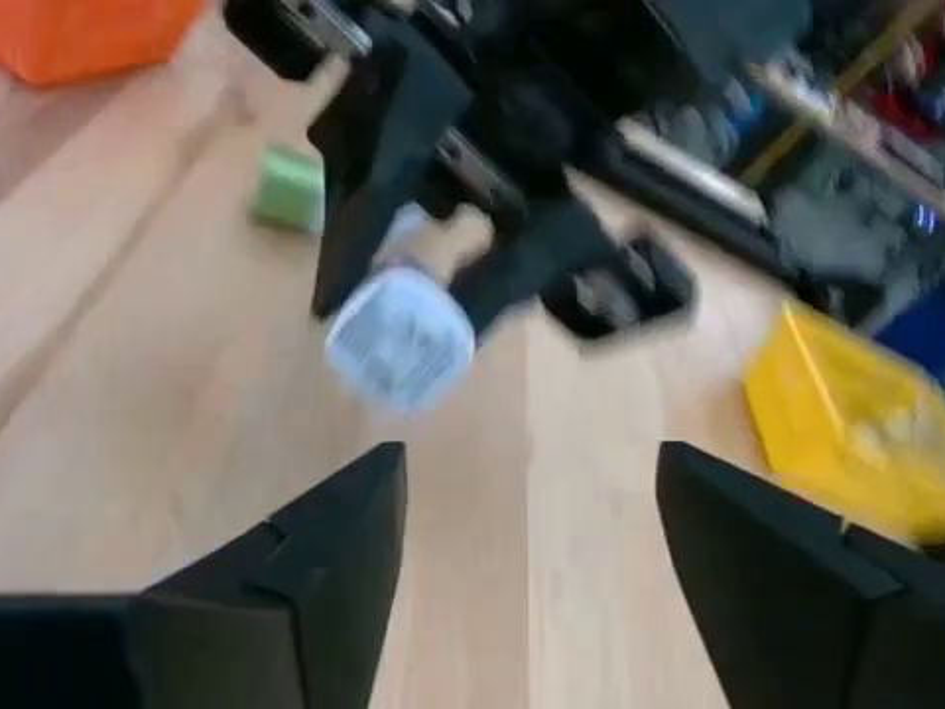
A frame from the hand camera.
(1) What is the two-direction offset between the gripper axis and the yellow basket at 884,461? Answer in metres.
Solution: right by 0.220 metres and down by 0.123 metres
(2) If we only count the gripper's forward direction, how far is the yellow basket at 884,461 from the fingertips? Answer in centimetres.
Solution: roughly 21.5 centimetres
